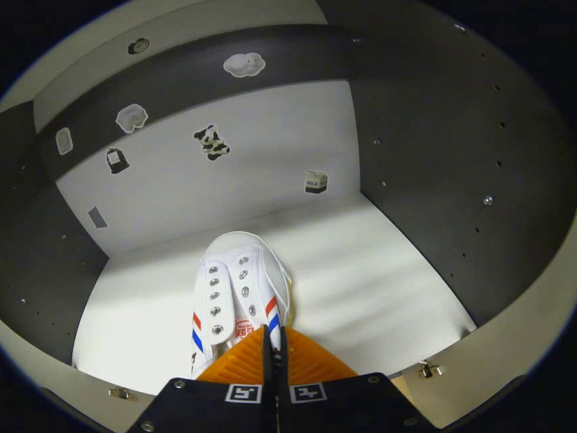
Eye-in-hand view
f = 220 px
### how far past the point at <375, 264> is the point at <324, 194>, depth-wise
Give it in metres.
0.125 m

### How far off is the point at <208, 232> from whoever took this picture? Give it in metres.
0.338 m

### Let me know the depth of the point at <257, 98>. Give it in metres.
0.237 m

